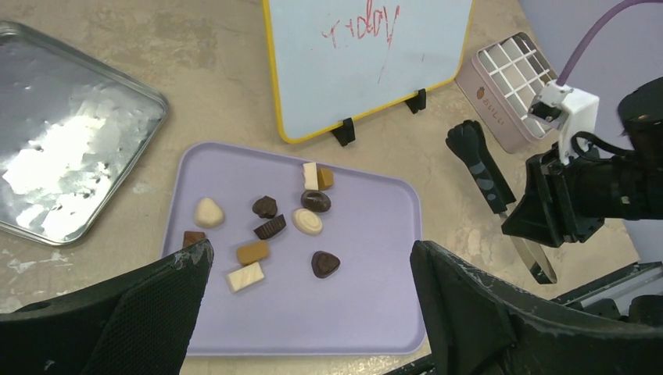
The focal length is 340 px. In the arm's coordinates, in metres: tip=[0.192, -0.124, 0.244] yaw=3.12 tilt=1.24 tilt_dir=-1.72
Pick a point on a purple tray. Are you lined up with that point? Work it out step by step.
Purple tray: at (298, 314)
Going straight down, the gripper lands at: (247, 293)
Error right in the picture ≈ 0.055 m
Error up in the picture ≈ -0.020 m
Picture right, in the arm's axes = (cos(yaw), sin(yaw)) = (cos(3.12), sin(3.12)) = (-1.000, 0.022)
Picture up, in the arm's axes = (-sin(yaw), cos(yaw)) = (-0.022, -1.000)
Move = error right * picture right + error up * picture up = 0.055 * (-1.000, 0.022) + (-0.020) * (-0.022, -1.000) = (-0.055, 0.021) m
Target = tip + move = (0.192, -0.124) + (-0.055, 0.021) = (0.137, -0.103) m
Distance to move = sqrt((-0.055)^2 + 0.021^2) = 0.059 m
Lined up (within 0.02 m)? 0.059 >= 0.02, so no
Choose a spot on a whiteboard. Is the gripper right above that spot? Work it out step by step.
Whiteboard: at (362, 51)
Going straight down, the gripper lands at: (247, 293)
Error right in the picture ≈ 0.093 m
Error up in the picture ≈ 0.274 m
Picture right, in the arm's axes = (cos(yaw), sin(yaw)) = (cos(3.12), sin(3.12)) = (-1.000, 0.022)
Picture up, in the arm's axes = (-sin(yaw), cos(yaw)) = (-0.022, -1.000)
Move = error right * picture right + error up * picture up = 0.093 * (-1.000, 0.022) + 0.274 * (-0.022, -1.000) = (-0.099, -0.272) m
Target = tip + move = (0.192, -0.124) + (-0.099, -0.272) = (0.093, -0.396) m
Distance to move = sqrt((-0.099)^2 + (-0.272)^2) = 0.289 m
Lined up (within 0.02 m)? 0.289 >= 0.02, so no
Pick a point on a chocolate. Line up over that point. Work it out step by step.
Chocolate: at (316, 201)
Going straight down, the gripper lands at: (247, 293)
Error right in the picture ≈ 0.065 m
Error up in the picture ≈ 0.103 m
Picture right, in the arm's axes = (cos(yaw), sin(yaw)) = (cos(3.12), sin(3.12)) = (-1.000, 0.022)
Picture up, in the arm's axes = (-sin(yaw), cos(yaw)) = (-0.022, -1.000)
Move = error right * picture right + error up * picture up = 0.065 * (-1.000, 0.022) + 0.103 * (-0.022, -1.000) = (-0.067, -0.102) m
Target = tip + move = (0.192, -0.124) + (-0.067, -0.102) = (0.125, -0.226) m
Distance to move = sqrt((-0.067)^2 + (-0.102)^2) = 0.122 m
Lined up already (within 0.02 m)? 0.122 >= 0.02, so no
